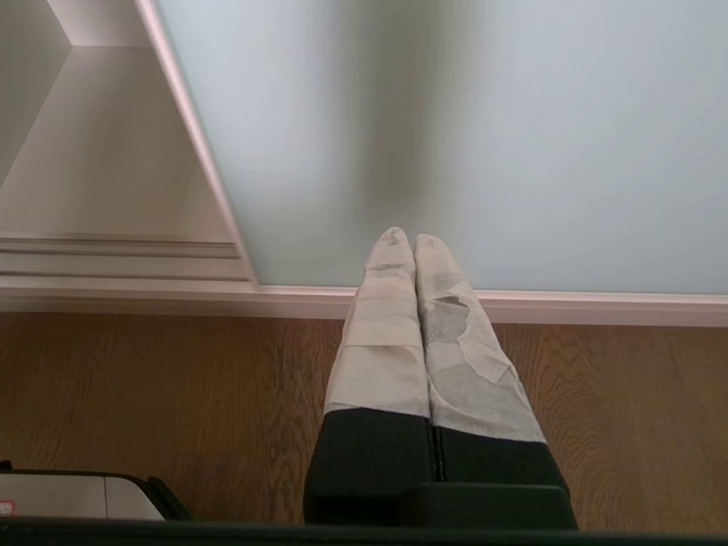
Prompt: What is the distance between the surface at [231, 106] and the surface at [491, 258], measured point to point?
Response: 39.6 cm

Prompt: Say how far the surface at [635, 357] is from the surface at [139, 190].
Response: 90.2 cm

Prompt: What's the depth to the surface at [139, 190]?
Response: 86.3 cm

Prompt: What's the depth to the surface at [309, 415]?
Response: 75.6 cm

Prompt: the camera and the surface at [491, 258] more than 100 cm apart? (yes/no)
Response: No

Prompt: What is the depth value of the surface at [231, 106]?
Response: 46.3 cm

